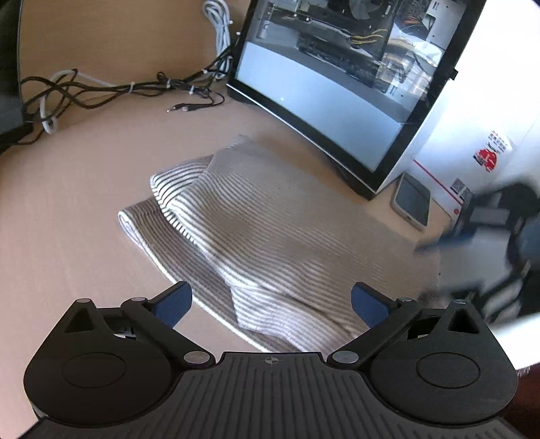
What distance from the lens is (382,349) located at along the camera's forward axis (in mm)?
64

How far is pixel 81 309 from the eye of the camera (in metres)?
0.073

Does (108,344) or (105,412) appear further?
(108,344)

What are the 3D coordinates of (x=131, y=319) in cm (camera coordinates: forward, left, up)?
(7.6, 4.9, -3.4)

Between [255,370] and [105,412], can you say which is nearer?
[105,412]

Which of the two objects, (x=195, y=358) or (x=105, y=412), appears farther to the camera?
(x=195, y=358)

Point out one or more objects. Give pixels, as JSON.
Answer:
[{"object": "striped garment", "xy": [257, 230]}, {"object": "monitor", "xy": [338, 101]}, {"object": "tan table", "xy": [84, 189]}]

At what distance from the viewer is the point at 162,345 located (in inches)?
2.54

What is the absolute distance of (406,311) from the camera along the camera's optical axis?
8.2 centimetres

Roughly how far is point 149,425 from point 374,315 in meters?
0.104

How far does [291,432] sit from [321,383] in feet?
0.053

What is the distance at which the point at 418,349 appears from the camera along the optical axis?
0.183 ft

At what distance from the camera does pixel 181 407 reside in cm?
4.1

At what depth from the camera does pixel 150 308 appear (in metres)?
0.093

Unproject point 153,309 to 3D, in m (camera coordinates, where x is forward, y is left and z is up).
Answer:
(0.094, 0.048, -0.035)

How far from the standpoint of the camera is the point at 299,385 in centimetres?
5.0
